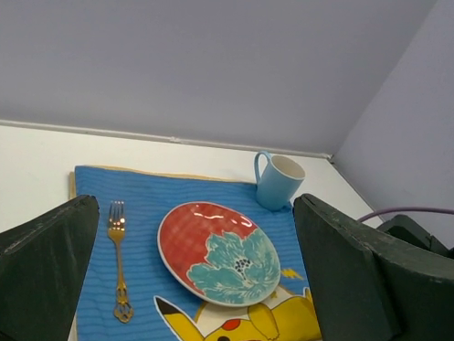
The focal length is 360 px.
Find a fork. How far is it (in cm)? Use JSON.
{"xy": [117, 219], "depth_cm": 58.5}
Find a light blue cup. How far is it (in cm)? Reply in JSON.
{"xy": [281, 178], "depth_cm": 72.2}
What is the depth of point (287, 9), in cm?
77.0
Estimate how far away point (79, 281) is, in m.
0.129
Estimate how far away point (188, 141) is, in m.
0.890
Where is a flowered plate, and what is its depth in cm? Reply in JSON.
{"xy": [214, 250], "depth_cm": 60.5}
